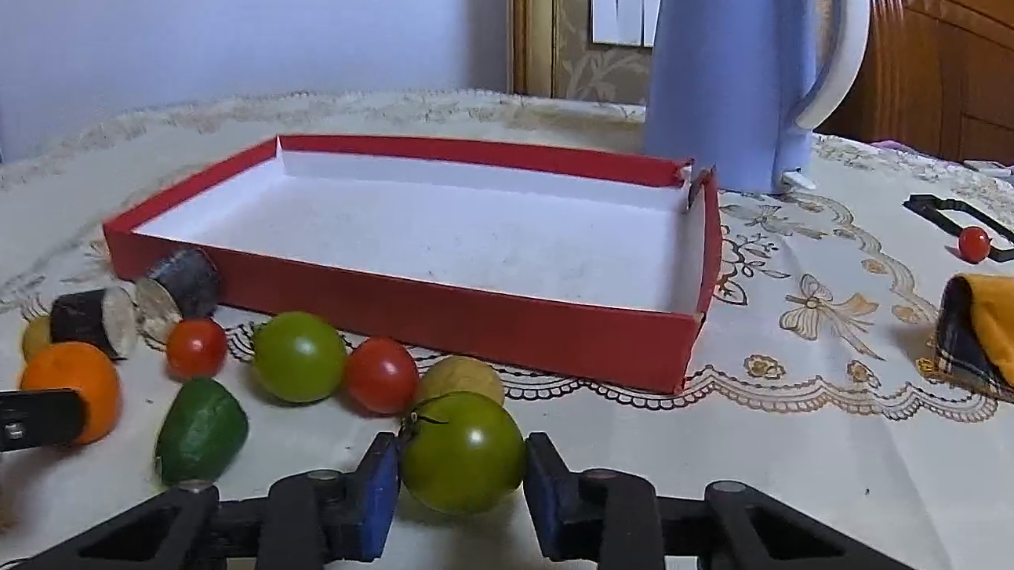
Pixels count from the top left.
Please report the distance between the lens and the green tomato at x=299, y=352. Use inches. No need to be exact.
roughly 8 in
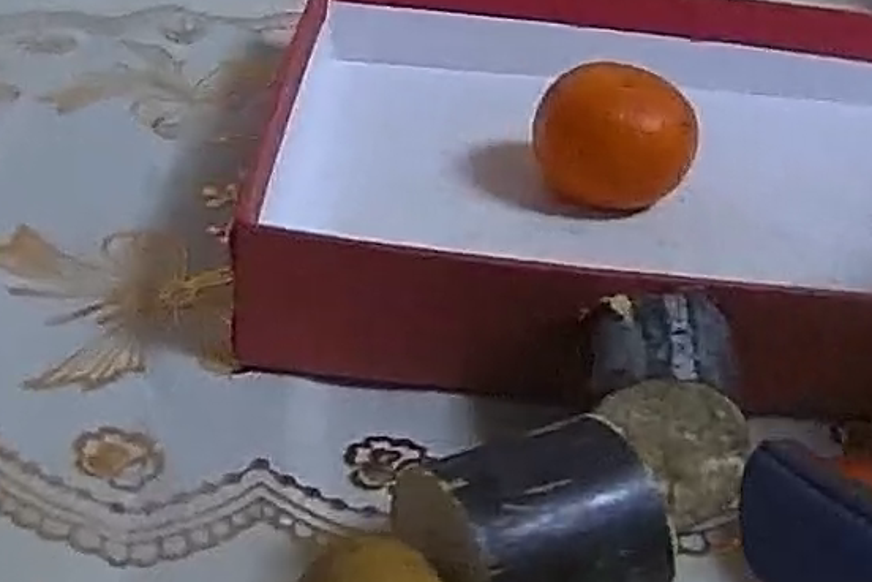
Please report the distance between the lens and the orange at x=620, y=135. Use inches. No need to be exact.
roughly 12 in
